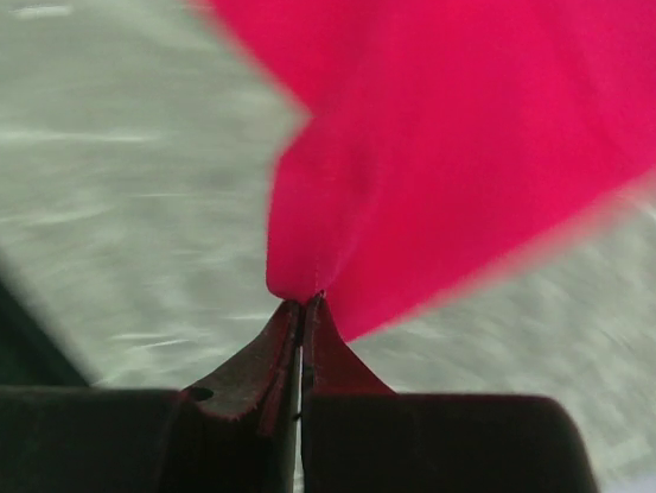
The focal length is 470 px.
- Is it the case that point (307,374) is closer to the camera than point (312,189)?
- Yes
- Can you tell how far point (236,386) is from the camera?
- Roughly 3.1 inches
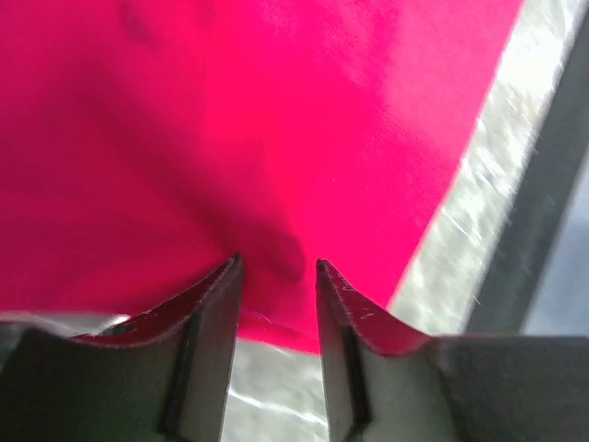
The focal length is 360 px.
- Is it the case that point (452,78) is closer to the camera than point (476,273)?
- Yes
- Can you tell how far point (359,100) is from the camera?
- Roughly 6.8 inches
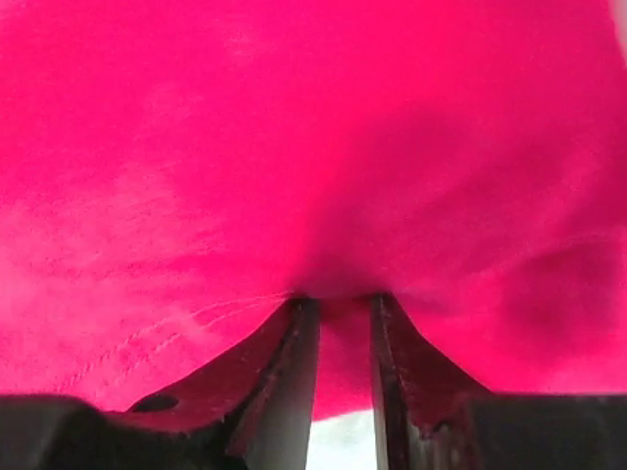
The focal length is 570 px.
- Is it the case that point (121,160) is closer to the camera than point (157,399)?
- No
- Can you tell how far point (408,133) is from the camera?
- Roughly 4.9 inches
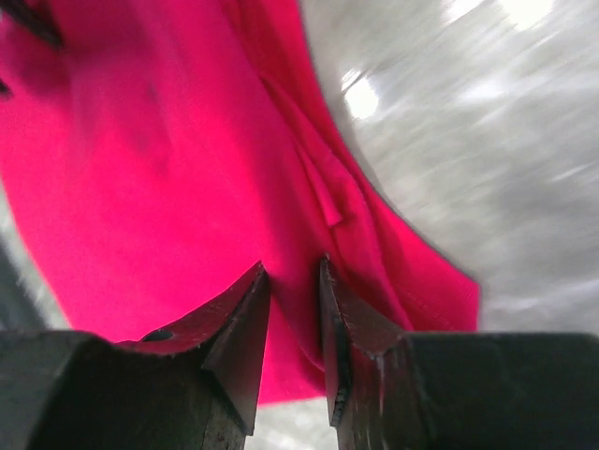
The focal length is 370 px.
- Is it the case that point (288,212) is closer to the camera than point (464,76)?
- No
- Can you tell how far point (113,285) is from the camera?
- Roughly 9.1 inches
